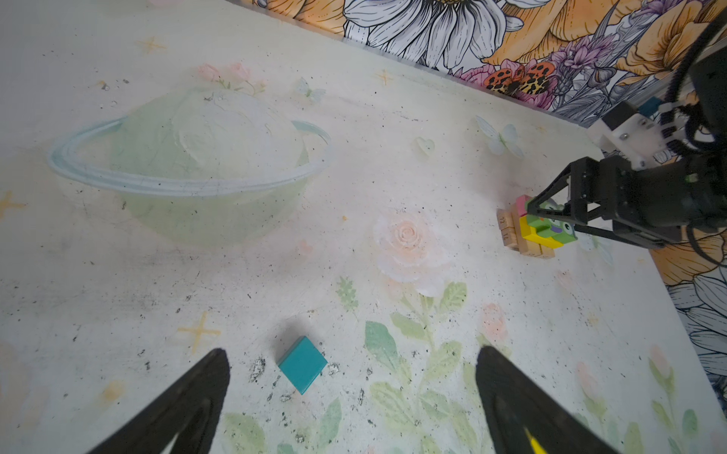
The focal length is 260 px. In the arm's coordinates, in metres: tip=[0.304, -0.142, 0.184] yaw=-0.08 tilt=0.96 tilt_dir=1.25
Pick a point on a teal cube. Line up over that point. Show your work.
Teal cube: pixel (301, 363)
Where the gripper would land: (296, 359)
Offset right in the image ~ 0.004 m
Offset up in the image ~ -0.003 m
Image right, in the arm's axes = (cos(yaw), sin(yaw)) = (cos(-0.08), sin(-0.08)) = (0.997, -0.080)
Image up, in the arm's axes = (-sin(yaw), cos(yaw)) = (0.080, 0.997)
Move = offset right * image right + offset up * image up = 0.004 * (0.997, -0.080) + (-0.003) * (0.080, 0.997) = (0.004, -0.003) m
Target = tip + move = (0.304, -0.142) + (0.004, -0.003) = (0.308, -0.145) m
Distance to move = sqrt(0.004**2 + (-0.003)**2) = 0.005 m
Lined up already (within 0.02 m)? 0.005 < 0.02, so yes
